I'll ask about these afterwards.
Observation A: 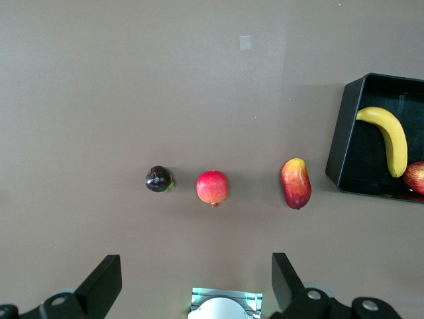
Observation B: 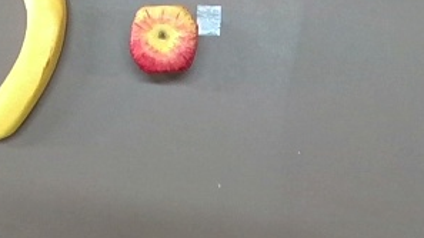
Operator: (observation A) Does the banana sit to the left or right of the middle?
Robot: Right
